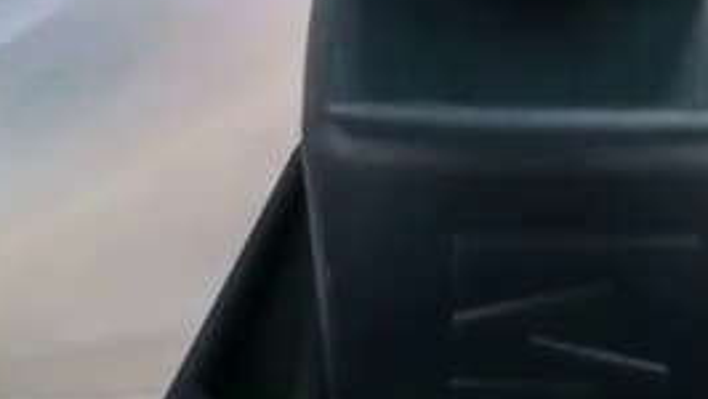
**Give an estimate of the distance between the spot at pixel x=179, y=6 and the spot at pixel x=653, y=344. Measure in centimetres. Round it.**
11 cm

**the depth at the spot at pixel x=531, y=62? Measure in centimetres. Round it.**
6 cm

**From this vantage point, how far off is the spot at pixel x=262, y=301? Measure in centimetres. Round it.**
9 cm

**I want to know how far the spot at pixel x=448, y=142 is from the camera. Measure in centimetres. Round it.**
5 cm

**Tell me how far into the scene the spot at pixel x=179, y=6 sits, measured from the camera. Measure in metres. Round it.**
0.15 m

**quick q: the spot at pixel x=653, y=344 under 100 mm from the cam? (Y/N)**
Y

